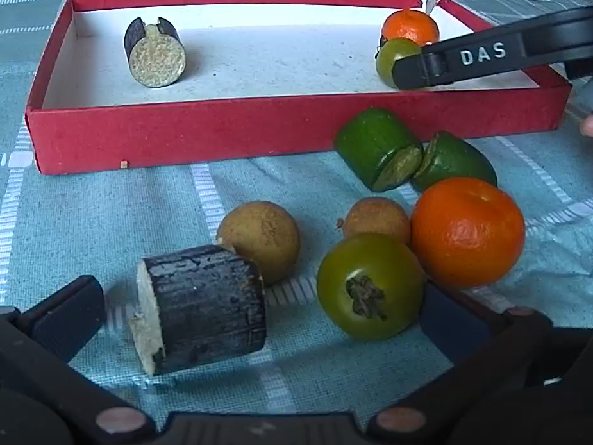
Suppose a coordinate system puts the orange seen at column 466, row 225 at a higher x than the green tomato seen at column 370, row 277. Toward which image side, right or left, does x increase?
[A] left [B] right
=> B
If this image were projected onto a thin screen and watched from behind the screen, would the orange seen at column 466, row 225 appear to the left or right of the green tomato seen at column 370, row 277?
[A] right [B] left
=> B
